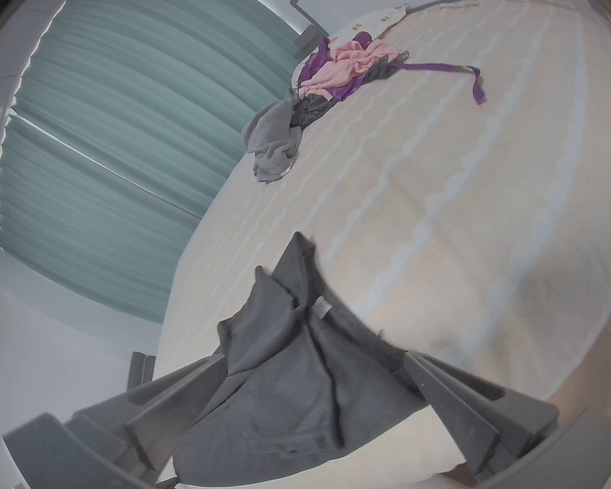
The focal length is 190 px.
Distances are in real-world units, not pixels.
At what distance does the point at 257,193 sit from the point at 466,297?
19.60 inches

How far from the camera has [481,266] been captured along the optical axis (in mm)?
97

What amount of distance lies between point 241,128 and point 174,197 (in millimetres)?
791

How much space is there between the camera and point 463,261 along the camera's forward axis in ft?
0.35

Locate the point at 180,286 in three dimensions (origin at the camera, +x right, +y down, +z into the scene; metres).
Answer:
(-0.617, 0.197, 0.851)

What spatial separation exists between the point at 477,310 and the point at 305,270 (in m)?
0.15

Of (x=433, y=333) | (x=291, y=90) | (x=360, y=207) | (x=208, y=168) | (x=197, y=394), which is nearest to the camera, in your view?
(x=197, y=394)

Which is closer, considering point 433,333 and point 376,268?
point 433,333

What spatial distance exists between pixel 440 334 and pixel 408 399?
0.147ft

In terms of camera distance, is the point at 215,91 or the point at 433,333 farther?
the point at 215,91

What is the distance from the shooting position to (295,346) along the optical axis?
0.16 m

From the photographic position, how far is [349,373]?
0.12 meters

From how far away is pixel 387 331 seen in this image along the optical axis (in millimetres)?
126

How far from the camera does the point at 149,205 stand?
142.5 centimetres

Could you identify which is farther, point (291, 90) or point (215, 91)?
point (215, 91)

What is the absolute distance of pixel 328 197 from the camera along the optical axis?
0.26 meters

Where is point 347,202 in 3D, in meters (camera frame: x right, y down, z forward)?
(0.049, -0.050, 0.225)

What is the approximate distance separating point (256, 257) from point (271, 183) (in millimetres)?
206

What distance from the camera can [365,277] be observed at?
16.2 centimetres

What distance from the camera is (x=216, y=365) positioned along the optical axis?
0.07 m

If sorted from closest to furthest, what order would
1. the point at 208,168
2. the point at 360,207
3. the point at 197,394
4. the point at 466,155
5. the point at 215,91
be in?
1. the point at 197,394
2. the point at 466,155
3. the point at 360,207
4. the point at 215,91
5. the point at 208,168

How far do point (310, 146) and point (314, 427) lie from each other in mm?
443

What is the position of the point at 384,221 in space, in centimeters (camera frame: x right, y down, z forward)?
(7.3, -2.2, 17.4)
